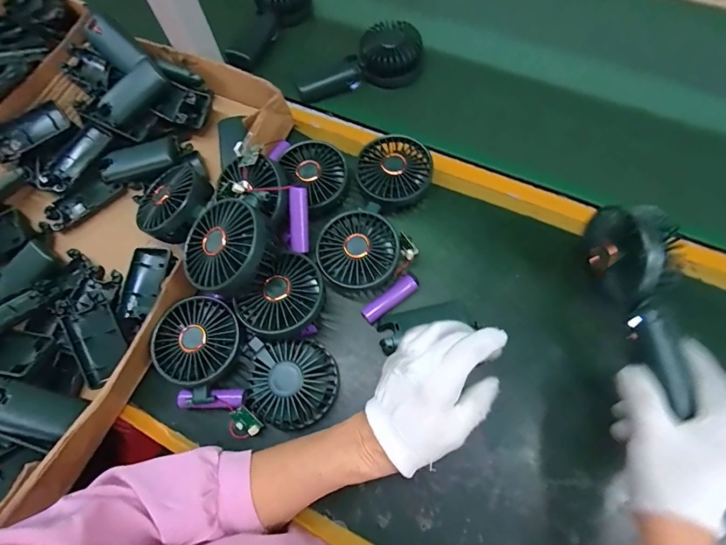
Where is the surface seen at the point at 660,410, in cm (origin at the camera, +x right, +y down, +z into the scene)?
(22.1, 10.2, 28.2)

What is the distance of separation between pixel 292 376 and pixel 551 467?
0.257 metres

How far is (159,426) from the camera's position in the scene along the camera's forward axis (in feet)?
1.285

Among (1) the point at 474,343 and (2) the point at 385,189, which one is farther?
(2) the point at 385,189

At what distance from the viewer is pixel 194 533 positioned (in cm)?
28.3

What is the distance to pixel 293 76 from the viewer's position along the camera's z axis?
0.592 m

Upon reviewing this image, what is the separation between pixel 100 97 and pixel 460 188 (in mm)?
458

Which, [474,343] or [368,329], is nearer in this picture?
[474,343]

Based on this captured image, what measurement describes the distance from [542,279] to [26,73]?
652 mm

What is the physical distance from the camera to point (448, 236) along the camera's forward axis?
44.4 centimetres

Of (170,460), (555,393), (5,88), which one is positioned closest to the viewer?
(170,460)

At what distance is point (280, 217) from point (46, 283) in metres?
0.281

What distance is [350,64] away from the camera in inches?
20.67

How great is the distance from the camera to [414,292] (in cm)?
42.1

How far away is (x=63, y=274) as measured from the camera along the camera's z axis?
0.438m

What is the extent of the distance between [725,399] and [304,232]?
0.366m

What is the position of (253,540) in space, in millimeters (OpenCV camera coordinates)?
(-84, 206, 291)

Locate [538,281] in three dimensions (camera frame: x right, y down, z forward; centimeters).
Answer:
(19.0, 1.0, 41.2)

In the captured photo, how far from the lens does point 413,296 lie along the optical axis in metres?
0.420

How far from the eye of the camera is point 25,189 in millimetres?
472

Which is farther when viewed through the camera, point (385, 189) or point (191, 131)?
point (191, 131)

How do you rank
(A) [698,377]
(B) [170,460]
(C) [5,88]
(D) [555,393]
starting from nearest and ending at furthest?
(A) [698,377], (B) [170,460], (D) [555,393], (C) [5,88]

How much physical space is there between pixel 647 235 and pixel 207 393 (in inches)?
16.27
